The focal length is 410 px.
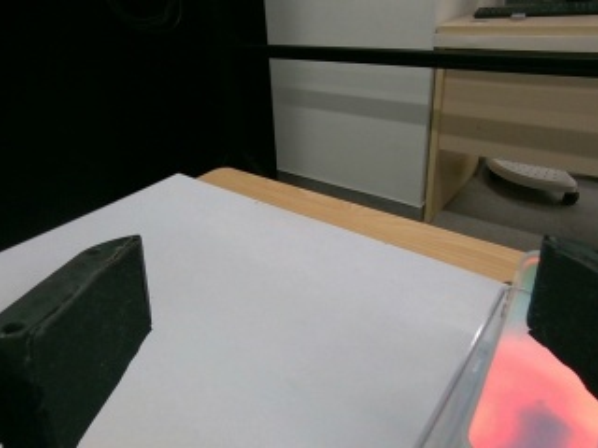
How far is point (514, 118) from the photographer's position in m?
1.269

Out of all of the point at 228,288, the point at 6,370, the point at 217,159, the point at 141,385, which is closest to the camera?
the point at 6,370

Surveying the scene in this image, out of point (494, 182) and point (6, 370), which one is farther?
point (494, 182)

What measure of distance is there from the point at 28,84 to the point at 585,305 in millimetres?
1276

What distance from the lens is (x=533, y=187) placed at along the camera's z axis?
1.675 m

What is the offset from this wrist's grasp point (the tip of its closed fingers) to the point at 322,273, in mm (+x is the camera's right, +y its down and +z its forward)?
(16, 47, 329)

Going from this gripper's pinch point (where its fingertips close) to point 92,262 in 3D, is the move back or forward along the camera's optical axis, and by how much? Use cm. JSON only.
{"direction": "back", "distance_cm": 3.5}

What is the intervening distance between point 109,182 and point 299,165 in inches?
34.50

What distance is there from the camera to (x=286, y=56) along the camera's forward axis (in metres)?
1.332

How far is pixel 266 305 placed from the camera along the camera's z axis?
0.405 metres

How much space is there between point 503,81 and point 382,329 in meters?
1.166

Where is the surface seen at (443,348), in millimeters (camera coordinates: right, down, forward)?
(122, 105, 341)

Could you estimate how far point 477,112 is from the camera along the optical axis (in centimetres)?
133.1

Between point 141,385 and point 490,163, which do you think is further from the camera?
point 490,163

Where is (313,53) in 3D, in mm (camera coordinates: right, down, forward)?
(44, -535, 1265)

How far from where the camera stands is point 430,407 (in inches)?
11.68

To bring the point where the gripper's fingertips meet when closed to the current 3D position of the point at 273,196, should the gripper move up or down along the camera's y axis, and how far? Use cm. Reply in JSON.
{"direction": "up", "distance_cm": 5.0}

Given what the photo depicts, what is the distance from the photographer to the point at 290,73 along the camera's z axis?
170.3 centimetres

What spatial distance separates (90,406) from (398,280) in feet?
1.240

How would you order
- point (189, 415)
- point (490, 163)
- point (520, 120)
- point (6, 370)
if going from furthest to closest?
point (490, 163), point (520, 120), point (189, 415), point (6, 370)

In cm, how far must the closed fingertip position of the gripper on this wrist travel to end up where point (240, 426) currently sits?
23.8

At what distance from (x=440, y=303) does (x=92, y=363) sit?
36.4 centimetres

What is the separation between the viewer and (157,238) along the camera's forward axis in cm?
53.1

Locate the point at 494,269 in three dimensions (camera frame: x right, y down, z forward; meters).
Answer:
(0.221, 0.052, 0.456)

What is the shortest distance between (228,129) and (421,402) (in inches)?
57.44

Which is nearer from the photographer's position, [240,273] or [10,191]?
[240,273]

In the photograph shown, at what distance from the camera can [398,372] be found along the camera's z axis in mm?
324
